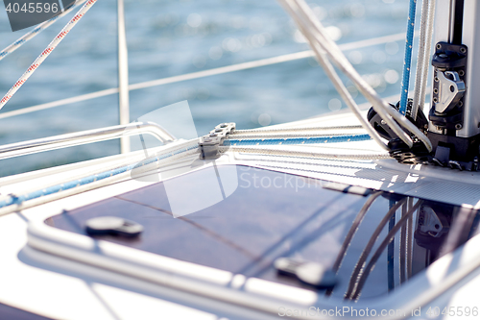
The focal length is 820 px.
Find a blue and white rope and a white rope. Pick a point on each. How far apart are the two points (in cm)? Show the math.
Blue and white rope: pixel (297, 140), depth ≈ 318.8 cm
White rope: pixel (303, 154), depth ≈ 310.4 cm
Difference across the image ≈ 5.6 cm
Depth difference = 318.8 - 310.4 = 8.4 cm
Distance = √(difference across the image² + depth difference²) = √(5.6² + 8.4²) = 10.1 cm
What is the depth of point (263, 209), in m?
2.66
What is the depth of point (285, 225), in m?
2.53
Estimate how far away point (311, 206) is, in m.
2.66
